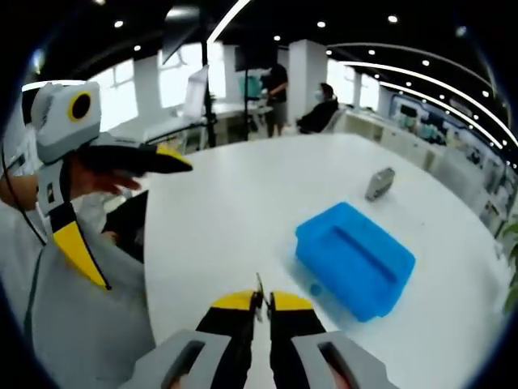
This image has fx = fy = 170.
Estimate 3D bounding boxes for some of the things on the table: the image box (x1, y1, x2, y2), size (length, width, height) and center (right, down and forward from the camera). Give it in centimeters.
1. blue plastic tray: [296, 203, 415, 322], [18.6, 13.2, 4.8], [14.7, 9.5, 21.0] cm

